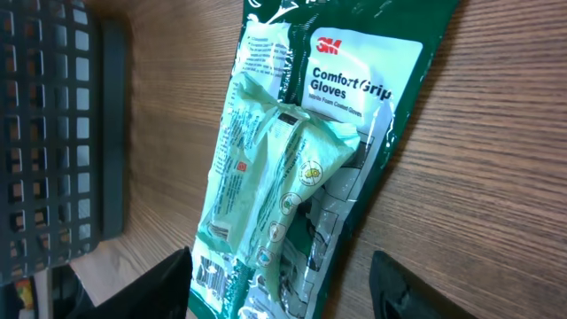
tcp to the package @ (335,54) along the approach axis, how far Approximately 0.091 meters.
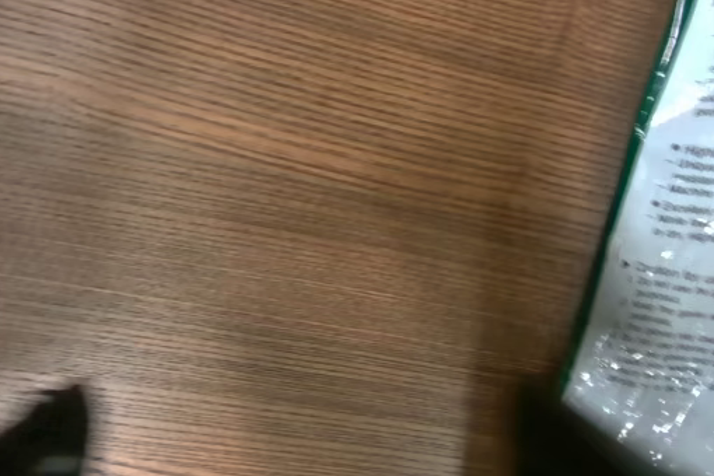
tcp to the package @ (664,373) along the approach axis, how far Approximately 0.070 meters.
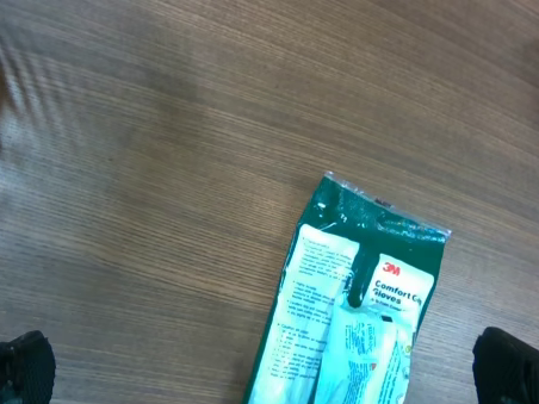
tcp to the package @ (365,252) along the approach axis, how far Approximately 0.200 meters.
